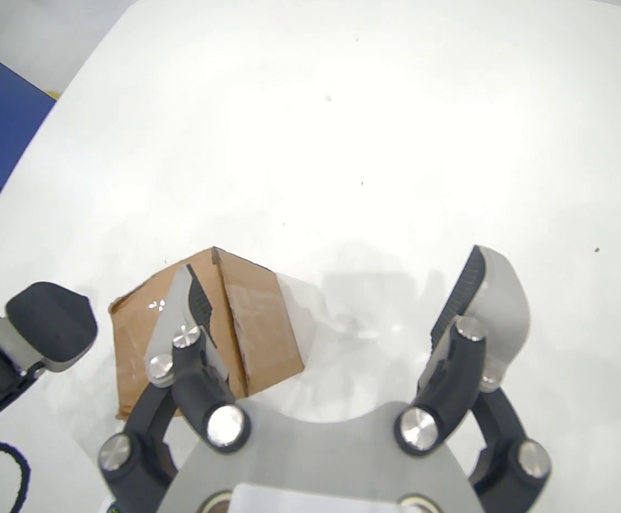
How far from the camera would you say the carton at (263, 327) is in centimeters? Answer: ~15.3 cm
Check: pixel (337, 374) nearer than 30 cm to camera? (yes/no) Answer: yes
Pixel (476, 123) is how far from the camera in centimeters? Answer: ~20.7 cm
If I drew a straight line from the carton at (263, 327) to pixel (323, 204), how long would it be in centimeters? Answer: ~12.1 cm
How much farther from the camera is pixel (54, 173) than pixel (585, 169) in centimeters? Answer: ~19.9 cm
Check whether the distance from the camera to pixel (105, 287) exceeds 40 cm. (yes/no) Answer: no
